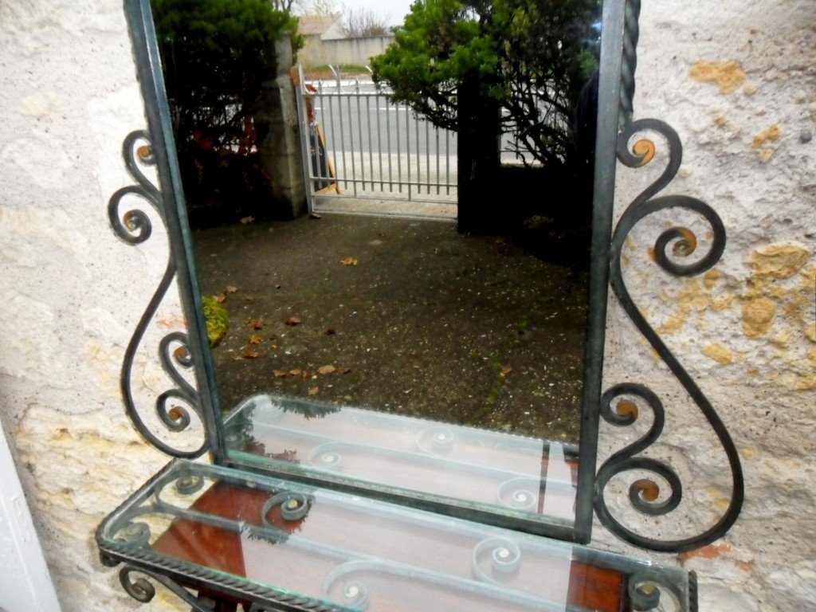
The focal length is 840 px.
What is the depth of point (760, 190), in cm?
101.6
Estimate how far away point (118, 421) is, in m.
1.26
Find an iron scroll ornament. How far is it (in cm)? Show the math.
Position in the image: (624, 406)
Edges: (653, 119), (664, 550)
Size in pixels = sqrt((664 - 653)^2 + (550 - 119)^2) = 431 px
True size: about 54.0 cm
Depth = focal length * true size / size in pixels = 840 * 54.0 / 431 = 105.2 cm
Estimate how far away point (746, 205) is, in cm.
102.0
